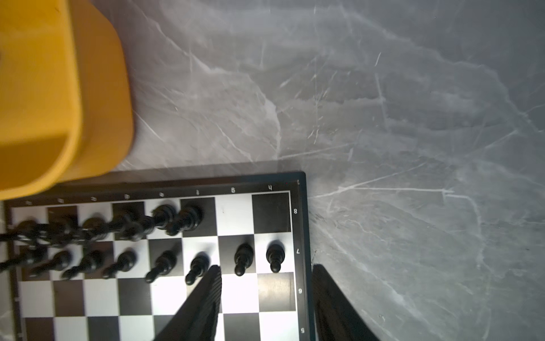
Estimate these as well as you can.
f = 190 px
- To move the view from the black pawn at column 245, row 251 over to the black chessman at column 125, row 262, should the frame pan right or left?
1: left
2: right
- 1
- If the image is given a quarter turn clockwise, would the black chessman at column 125, row 262 end up above or below the black pawn at column 245, row 251?
1: above
2: below
- 1
